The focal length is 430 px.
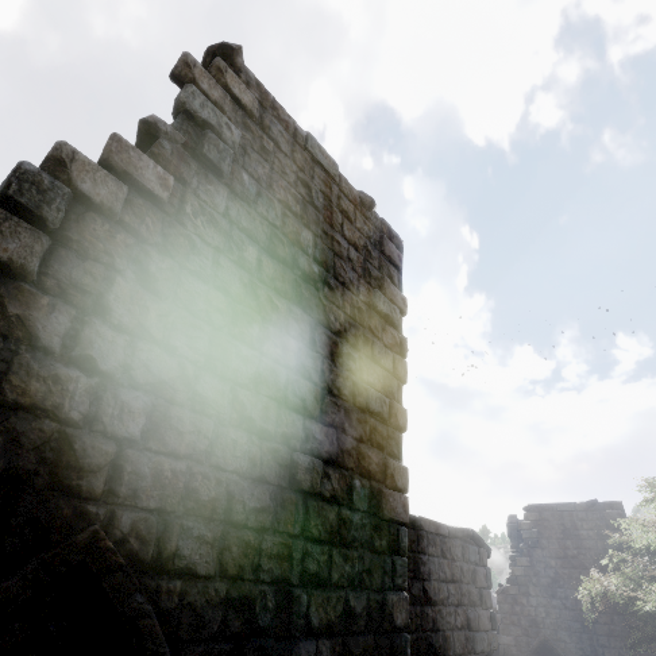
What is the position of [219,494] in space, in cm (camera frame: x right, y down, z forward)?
(-92, 141, 356)

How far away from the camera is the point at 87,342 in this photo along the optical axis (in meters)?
3.12

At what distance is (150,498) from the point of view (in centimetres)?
311

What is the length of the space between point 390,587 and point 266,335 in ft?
11.1

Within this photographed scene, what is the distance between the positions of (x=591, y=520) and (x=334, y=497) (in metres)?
20.2

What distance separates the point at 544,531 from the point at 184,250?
73.9 feet

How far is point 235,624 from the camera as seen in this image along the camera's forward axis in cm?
331

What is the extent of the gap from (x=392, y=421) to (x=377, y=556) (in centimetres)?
178

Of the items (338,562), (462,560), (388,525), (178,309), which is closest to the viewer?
(178,309)

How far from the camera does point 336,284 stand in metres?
5.98

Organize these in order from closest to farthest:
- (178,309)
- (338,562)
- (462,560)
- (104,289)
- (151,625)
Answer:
(151,625), (104,289), (178,309), (338,562), (462,560)

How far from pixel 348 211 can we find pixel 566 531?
2028cm

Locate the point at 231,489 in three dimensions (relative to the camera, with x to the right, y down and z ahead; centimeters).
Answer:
(-84, 141, 367)

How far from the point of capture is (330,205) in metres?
6.44

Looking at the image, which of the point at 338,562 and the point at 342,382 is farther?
the point at 342,382

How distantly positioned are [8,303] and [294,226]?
11.2ft

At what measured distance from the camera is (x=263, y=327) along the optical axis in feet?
15.1

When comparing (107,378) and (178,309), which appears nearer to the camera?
(107,378)

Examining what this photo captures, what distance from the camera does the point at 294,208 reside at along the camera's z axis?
5.70 metres

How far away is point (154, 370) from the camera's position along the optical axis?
11.3 feet

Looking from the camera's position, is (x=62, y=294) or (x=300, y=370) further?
(x=300, y=370)

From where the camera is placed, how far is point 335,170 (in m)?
6.81

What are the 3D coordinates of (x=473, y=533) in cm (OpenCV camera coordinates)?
(336, 478, 962)
